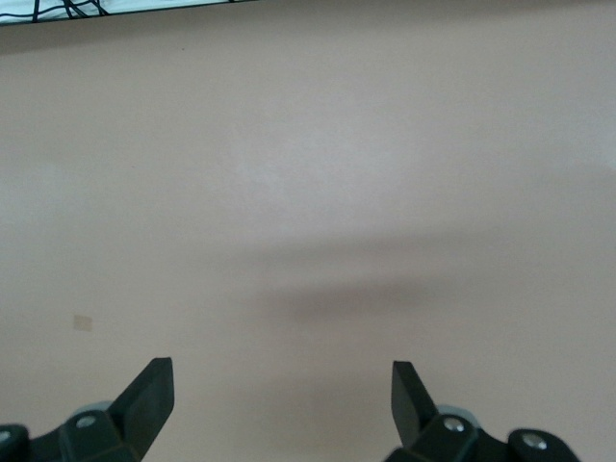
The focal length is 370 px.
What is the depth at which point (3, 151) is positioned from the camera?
1.859 ft

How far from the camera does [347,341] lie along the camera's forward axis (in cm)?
56.9

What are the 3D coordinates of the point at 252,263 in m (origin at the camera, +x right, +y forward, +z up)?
(-0.087, 0.565, -0.047)

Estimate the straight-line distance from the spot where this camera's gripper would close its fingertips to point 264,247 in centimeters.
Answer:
40.4

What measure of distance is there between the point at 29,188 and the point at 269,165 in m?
0.38

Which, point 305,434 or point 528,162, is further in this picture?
point 305,434

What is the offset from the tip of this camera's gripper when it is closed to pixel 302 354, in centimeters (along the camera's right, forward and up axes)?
(-0.1, 41.0, -12.9)

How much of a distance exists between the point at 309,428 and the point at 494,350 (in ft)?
1.02

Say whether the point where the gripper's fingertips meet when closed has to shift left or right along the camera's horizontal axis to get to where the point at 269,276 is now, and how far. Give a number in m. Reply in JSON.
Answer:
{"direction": "left", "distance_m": 0.050}

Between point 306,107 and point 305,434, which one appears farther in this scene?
point 305,434

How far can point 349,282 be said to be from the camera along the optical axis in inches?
22.08

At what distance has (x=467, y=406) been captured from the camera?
0.57 metres

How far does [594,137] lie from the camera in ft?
1.73

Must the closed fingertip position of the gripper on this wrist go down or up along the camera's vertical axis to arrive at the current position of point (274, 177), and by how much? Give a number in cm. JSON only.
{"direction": "up", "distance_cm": 14.1}

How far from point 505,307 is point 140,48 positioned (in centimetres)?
66.5

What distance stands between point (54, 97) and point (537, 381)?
849 millimetres

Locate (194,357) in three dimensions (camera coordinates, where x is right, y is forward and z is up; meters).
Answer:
(-0.181, 0.582, -0.196)

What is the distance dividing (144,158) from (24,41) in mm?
247

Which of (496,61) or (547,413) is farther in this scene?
(547,413)

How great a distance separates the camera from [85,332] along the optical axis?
1.925ft

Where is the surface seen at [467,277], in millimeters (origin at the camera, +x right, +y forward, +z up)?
(233, 552, -67)

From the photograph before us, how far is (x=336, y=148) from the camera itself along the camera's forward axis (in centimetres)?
54.4

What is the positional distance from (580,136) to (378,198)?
0.985 ft

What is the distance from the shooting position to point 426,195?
1.786 ft

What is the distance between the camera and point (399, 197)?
0.55 meters
